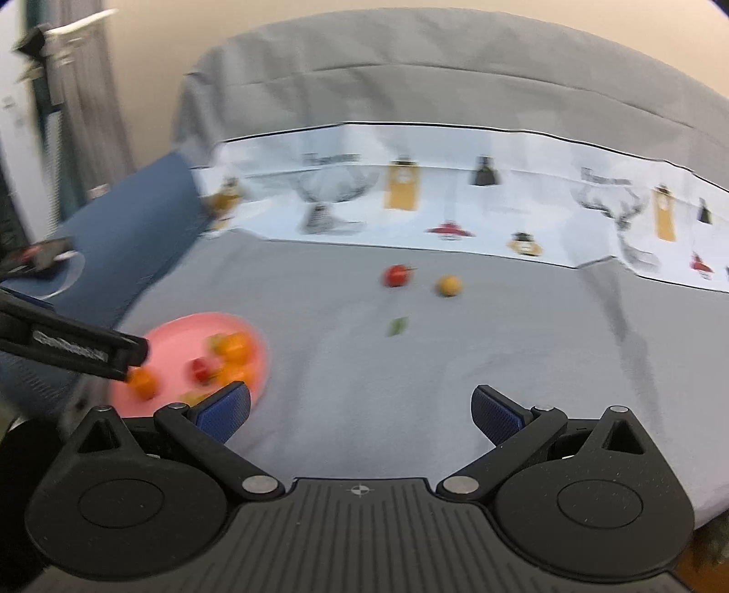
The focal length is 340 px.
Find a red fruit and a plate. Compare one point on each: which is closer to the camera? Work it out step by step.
Red fruit: pixel (395, 275), depth ≈ 48.1 cm
Plate: pixel (176, 342), depth ≈ 40.0 cm
Comparison: 40.0 < 48.1
Answer: plate
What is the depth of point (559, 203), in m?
0.589
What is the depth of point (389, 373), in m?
0.370
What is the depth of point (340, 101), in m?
0.601
